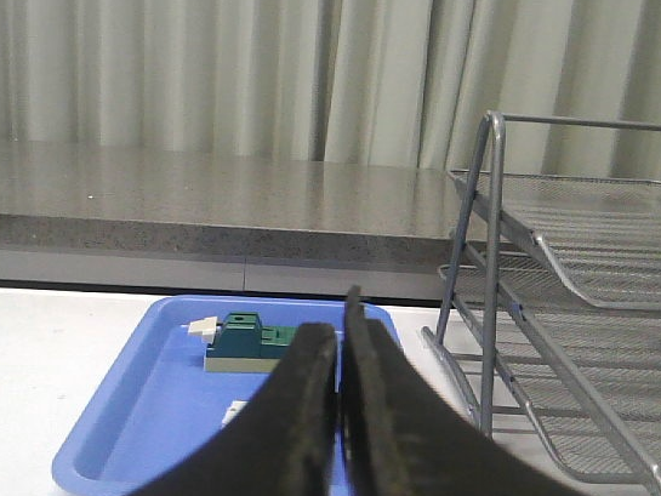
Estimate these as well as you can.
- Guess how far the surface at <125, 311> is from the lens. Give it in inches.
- 27.7 inches
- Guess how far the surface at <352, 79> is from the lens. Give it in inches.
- 47.2 inches
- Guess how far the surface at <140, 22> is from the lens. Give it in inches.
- 45.5 inches
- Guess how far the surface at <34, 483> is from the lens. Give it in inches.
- 16.8 inches
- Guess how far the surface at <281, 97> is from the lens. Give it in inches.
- 47.8 inches
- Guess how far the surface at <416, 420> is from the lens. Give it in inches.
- 3.0 inches
